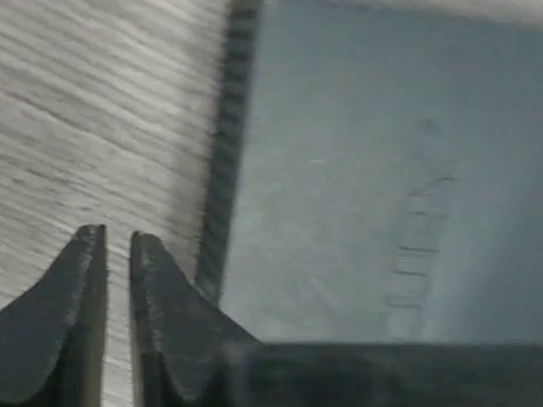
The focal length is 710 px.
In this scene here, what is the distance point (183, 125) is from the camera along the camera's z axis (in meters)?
0.185

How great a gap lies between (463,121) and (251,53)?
0.181 feet

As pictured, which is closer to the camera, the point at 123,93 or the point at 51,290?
the point at 51,290

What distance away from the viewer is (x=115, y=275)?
0.622 feet

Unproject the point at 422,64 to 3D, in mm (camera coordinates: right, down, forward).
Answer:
(34, -33, 175)

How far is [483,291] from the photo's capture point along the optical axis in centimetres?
19.5

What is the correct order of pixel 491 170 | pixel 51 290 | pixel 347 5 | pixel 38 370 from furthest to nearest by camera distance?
pixel 491 170
pixel 347 5
pixel 51 290
pixel 38 370

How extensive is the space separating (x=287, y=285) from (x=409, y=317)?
34mm

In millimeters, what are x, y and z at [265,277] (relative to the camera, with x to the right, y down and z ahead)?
(-2, 18, 177)

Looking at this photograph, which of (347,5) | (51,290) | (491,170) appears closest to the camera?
(51,290)

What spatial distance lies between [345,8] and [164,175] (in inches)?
2.44

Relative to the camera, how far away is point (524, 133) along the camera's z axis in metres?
0.188

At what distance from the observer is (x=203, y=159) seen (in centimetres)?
18.9

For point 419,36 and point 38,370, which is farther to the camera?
point 419,36

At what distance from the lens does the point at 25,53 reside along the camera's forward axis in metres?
0.168

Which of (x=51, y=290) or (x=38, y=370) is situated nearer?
(x=38, y=370)

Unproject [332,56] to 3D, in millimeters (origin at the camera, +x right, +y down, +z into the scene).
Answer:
(13, -34, 168)

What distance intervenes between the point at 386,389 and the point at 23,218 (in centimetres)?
15.9

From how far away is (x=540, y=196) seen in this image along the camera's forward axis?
194mm

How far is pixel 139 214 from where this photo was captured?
0.188 metres

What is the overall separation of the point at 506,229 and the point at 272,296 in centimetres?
6.2

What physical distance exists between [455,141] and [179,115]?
6.8 centimetres

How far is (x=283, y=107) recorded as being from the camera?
16.8 centimetres
